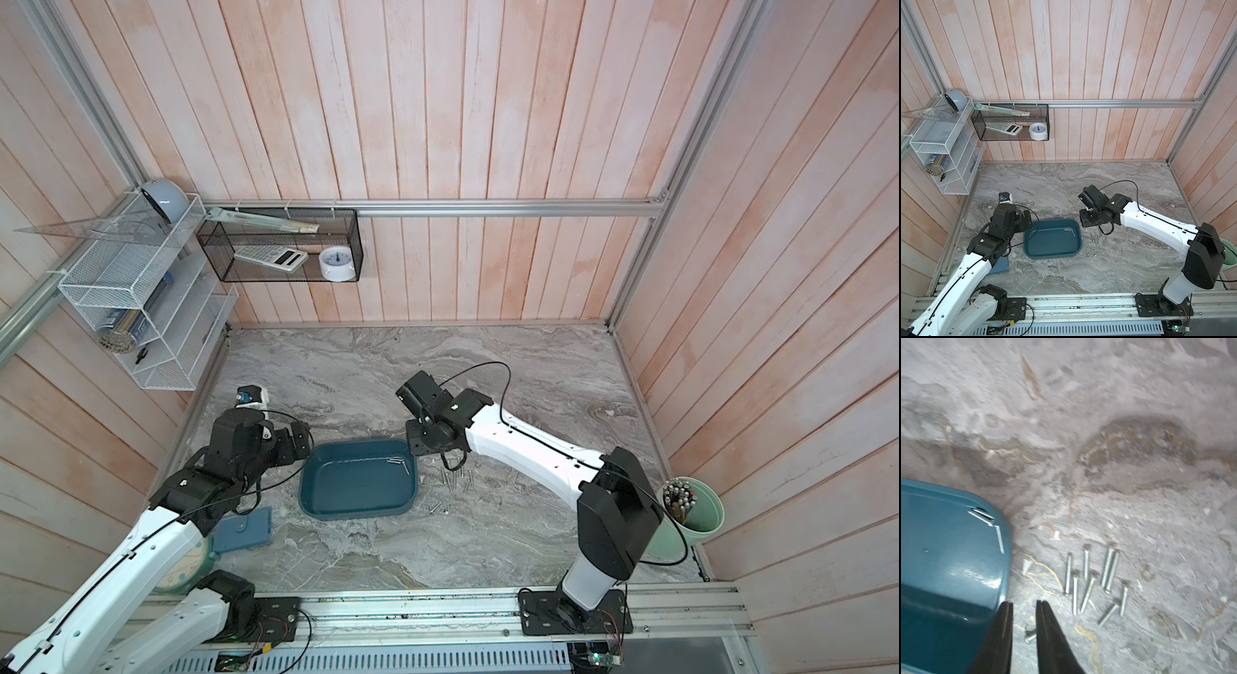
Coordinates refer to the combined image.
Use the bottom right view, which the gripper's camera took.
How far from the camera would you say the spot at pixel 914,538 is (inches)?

Somewhere near 8.1 inches.

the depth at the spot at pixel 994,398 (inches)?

It's about 8.3 inches away.

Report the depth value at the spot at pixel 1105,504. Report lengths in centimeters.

Maybe 22.2 centimeters.

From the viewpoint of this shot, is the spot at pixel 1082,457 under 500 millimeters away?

yes

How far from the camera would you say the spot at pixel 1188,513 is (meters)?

The spot at pixel 1188,513 sits about 0.228 meters away.

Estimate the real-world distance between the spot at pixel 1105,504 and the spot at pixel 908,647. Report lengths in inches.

approx 9.9 inches

